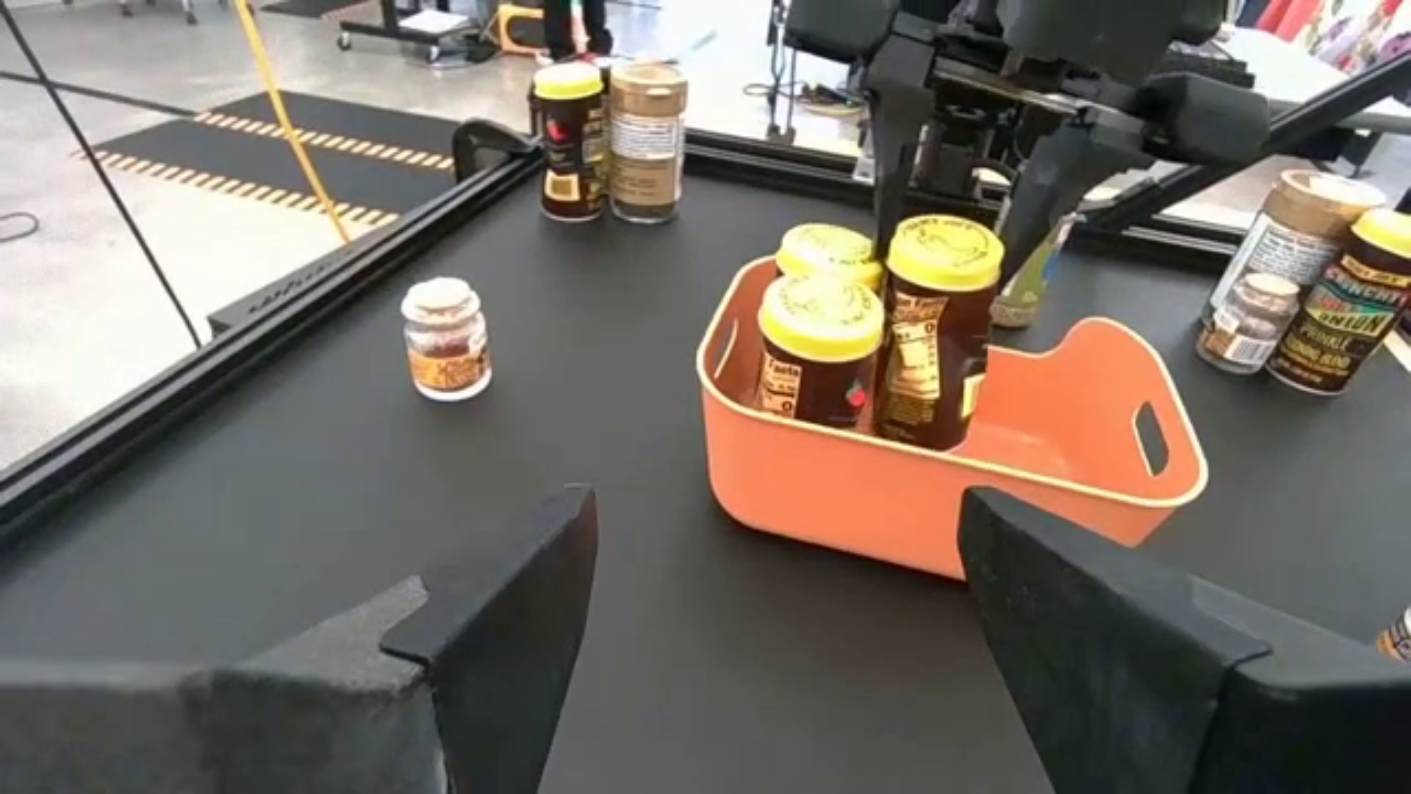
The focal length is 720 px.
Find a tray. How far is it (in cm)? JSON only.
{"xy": [1081, 442], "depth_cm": 37.0}
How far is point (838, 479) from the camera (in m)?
0.28
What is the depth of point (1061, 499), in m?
0.26
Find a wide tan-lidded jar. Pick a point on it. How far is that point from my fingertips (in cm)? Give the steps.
Where the fingertips would meet: pixel (777, 529), depth: about 11.0 cm
Wide tan-lidded jar: pixel (649, 84), depth: about 52.2 cm
Ahead = object depth - fingertip depth = 52.2 - 11.0 = 41.2 cm
Right of the fingertips: about -5.6 cm
Down from the fingertips: about -25.3 cm
Total distance = sqrt(ahead^2 + right^2 + down^2) = sqrt(41.2^2 + (-5.6)^2 + (-25.3)^2) = 48.7 cm
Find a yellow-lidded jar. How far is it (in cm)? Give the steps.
Pixel: (821, 312)
Opposite edges: (763, 336), (873, 360)
Span in the image = sqrt((873 - 763)^2 + (360 - 336)^2) = 113 px
Actual span: about 4.4 cm
Distance = focal length * actual span / span in the image = 720 * 4.4 / 113 = 28.0 cm
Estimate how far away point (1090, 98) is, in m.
0.29
